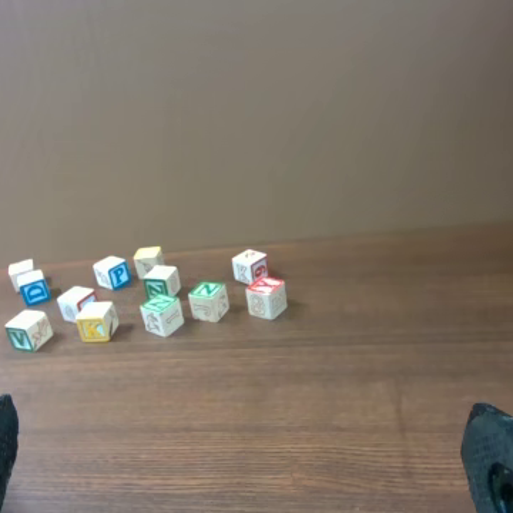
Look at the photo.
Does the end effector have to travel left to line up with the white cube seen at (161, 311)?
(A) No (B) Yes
B

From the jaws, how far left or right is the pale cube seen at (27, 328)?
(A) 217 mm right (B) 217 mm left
B

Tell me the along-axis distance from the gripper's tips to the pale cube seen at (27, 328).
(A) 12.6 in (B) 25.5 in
A

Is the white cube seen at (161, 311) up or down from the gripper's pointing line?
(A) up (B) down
B

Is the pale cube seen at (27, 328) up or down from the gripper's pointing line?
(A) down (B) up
A

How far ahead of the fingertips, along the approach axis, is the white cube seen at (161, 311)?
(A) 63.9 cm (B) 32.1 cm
B

